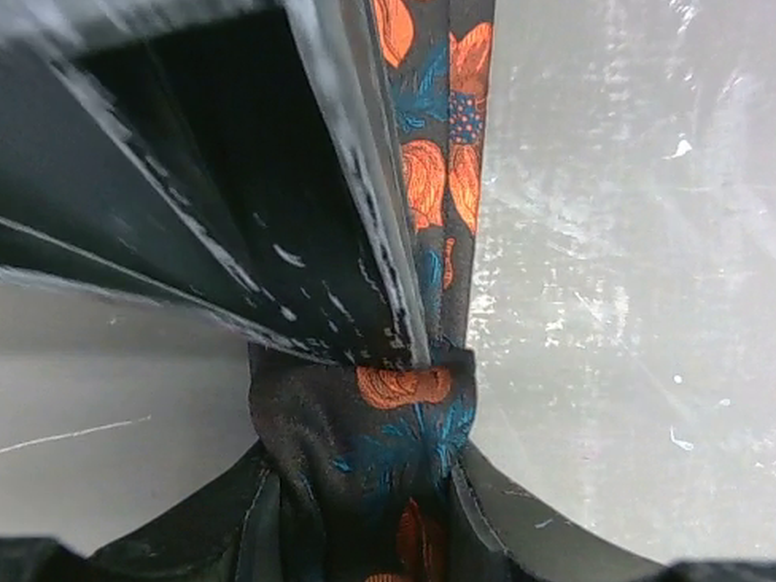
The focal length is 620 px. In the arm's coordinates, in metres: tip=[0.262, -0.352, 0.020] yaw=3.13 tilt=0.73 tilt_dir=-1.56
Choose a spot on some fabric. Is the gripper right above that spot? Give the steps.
Fabric: at (363, 441)
Where the gripper would land: (366, 433)
Offset right in the picture ≈ 0.000 m
Offset up in the picture ≈ 0.008 m
Picture right, in the arm's axes = (cos(yaw), sin(yaw)) = (cos(3.13), sin(3.13)) = (-1.000, 0.012)
Picture up, in the arm's axes = (-sin(yaw), cos(yaw)) = (-0.012, -1.000)
Move = offset right × picture right + offset up × picture up = 0.000 × (-1.000, 0.012) + 0.008 × (-0.012, -1.000) = (0.000, -0.008) m
New position = tip + move = (0.262, -0.352) + (0.000, -0.008) = (0.262, -0.360) m
Distance to move = √(0.000² + (-0.008)²) = 0.008 m
Lined up (within 0.02 m)? 0.008 < 0.02, so yes
